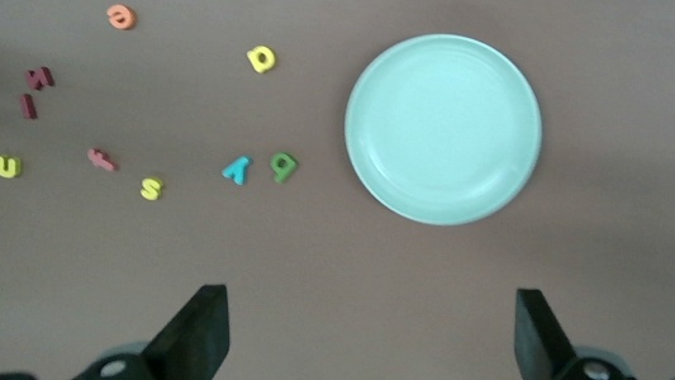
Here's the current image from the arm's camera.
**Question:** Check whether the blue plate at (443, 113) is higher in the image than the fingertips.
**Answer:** Yes.

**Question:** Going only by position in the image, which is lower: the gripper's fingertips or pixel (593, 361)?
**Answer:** Pixel (593, 361).

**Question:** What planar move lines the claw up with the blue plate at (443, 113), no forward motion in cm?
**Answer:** right by 5.2; up by 2.6

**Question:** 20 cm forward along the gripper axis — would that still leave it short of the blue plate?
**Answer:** Yes.

